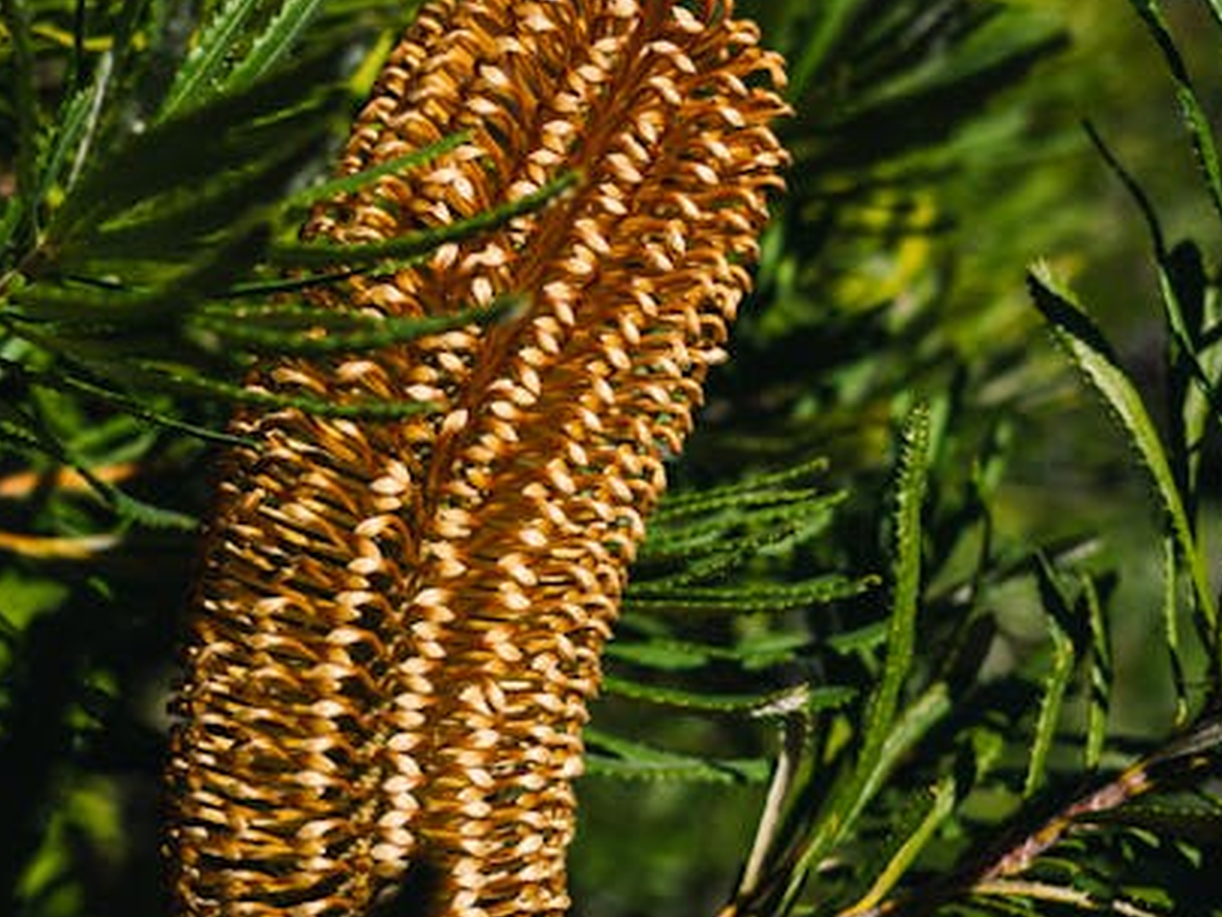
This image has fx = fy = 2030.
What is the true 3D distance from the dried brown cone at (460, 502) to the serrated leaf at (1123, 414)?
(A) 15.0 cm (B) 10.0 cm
B
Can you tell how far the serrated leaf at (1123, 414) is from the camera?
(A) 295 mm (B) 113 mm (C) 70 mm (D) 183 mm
A
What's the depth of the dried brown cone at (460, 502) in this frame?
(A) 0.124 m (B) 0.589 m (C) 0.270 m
C
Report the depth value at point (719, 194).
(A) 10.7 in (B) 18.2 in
A
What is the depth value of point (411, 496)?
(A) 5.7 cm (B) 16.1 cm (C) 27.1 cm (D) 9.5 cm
C
